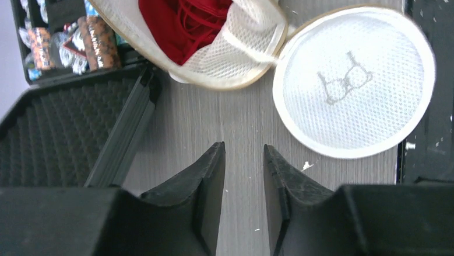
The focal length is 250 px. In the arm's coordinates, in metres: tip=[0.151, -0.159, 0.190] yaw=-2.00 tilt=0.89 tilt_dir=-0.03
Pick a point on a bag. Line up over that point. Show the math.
Bag: pixel (245, 45)
Going straight down, the gripper lands at: (307, 121)
Offset right in the image: about -0.061 m
Offset up in the image: about 0.088 m
Image right, in the arm's axes = (cos(yaw), sin(yaw)) = (cos(-2.00), sin(-2.00)) = (-0.416, -0.909)
Image up, in the arm's axes = (-sin(yaw), cos(yaw)) = (0.909, -0.416)
Move = offset right * image right + offset up * image up = -0.061 * (-0.416, -0.909) + 0.088 * (0.909, -0.416) = (0.105, 0.019) m
Target = tip + move = (0.151, -0.159) + (0.105, 0.019) = (0.256, -0.140) m
Distance to move = sqrt(0.105^2 + 0.019^2) = 0.107 m
Lined up before the move (within 0.02 m)? 0.107 >= 0.02, so no
